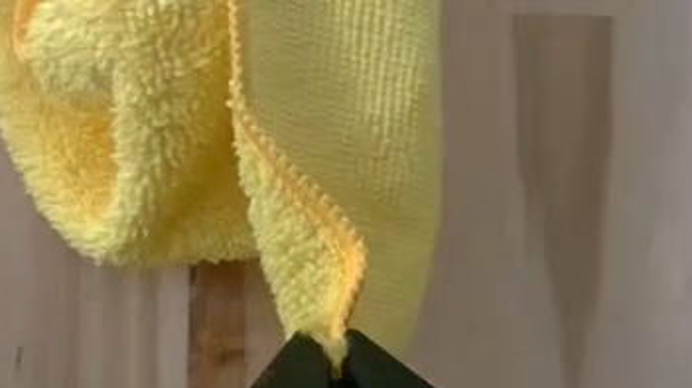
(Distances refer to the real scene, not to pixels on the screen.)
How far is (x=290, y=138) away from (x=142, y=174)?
0.037 meters

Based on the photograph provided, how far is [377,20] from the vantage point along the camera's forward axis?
150 millimetres

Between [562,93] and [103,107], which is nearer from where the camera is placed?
[103,107]

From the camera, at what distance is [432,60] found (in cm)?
15.4

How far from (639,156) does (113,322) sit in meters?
0.162

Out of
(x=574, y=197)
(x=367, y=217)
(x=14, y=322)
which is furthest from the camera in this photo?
(x=574, y=197)

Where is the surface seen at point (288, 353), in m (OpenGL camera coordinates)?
(-0.008, -0.023, -0.090)

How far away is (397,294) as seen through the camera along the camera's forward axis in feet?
0.460

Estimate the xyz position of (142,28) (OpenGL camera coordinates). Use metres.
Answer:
(-0.047, 0.038, -0.146)

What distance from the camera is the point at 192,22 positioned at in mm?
148

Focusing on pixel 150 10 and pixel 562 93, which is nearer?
pixel 150 10

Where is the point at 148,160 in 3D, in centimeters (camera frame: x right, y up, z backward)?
(-4.6, 0.8, -14.7)

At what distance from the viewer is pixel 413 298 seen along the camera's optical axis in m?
0.143

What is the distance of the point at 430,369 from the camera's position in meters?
0.178

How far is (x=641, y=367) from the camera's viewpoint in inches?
7.34

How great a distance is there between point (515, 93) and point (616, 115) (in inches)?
1.23

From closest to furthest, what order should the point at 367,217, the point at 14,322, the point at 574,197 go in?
the point at 367,217 < the point at 14,322 < the point at 574,197

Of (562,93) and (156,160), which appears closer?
(156,160)

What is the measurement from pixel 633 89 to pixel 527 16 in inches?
1.54

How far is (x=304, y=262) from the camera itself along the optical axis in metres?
0.131

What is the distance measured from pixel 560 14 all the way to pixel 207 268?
133mm

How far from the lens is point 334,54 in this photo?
0.484 ft

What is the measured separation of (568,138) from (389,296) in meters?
0.092
